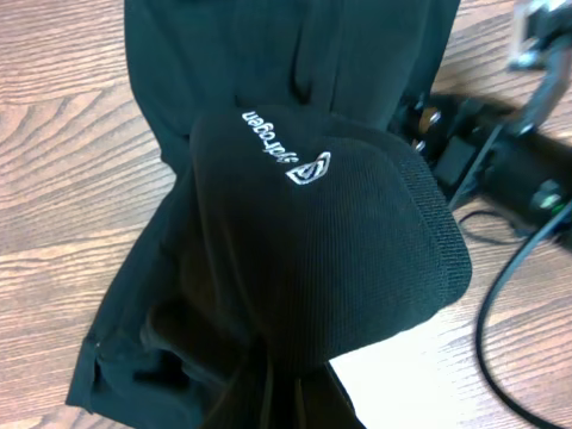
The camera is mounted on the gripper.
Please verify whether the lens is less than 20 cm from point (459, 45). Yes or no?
No

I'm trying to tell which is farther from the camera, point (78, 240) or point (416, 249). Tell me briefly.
Point (78, 240) is more distant.

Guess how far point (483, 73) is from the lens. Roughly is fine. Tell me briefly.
Depth: 35 cm.

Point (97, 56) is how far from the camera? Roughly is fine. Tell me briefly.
Approximately 33 cm.

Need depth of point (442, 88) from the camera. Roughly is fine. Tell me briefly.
Point (442, 88) sits about 35 cm away.

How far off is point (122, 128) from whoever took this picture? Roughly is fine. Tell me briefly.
Depth: 34 cm.

